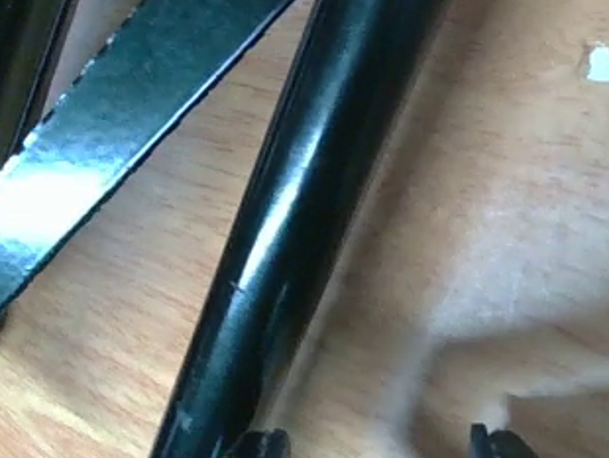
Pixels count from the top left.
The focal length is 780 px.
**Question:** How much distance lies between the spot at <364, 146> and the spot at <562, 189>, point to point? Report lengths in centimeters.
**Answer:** My estimate is 2.3 centimeters.

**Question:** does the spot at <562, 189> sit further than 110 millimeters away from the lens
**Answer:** no

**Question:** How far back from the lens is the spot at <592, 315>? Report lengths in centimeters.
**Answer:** Around 8.6 centimeters.

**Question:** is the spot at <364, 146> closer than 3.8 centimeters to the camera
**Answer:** no

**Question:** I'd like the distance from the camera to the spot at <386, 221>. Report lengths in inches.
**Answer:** Its depth is about 4.1 inches.

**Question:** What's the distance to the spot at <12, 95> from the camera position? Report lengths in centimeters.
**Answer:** Somewhere near 11.0 centimeters.

